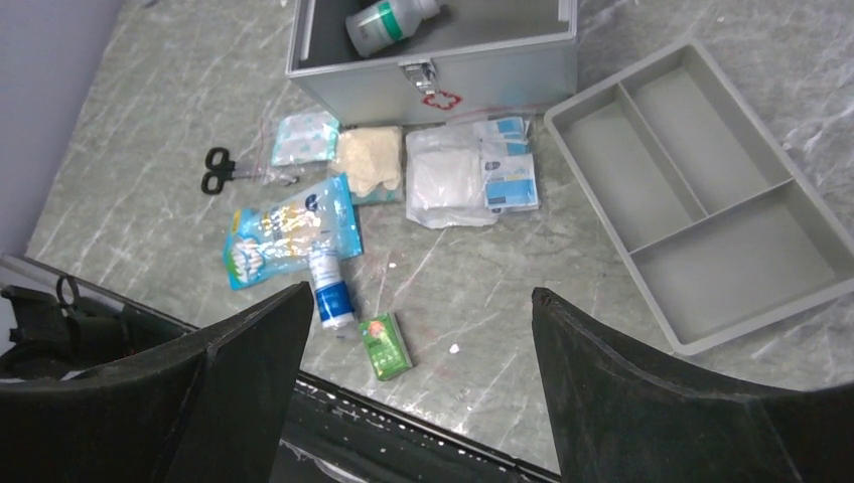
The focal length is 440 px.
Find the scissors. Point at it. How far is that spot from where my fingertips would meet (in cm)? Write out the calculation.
Where the fingertips would meet: pixel (418, 294), depth ≈ 14.9 cm
Scissors: pixel (224, 171), depth ≈ 55.0 cm
Ahead = object depth - fingertip depth = 55.0 - 14.9 = 40.1 cm
Right of the fingertips ≈ -26.1 cm
Down from the fingertips ≈ -10.5 cm
Total distance = √(ahead² + right² + down²) = √(40.1² + (-26.1)² + (-10.5)²) = 49.0 cm
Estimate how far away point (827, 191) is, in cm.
34.7
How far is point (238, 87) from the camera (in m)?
0.58
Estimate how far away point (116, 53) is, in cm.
67.4
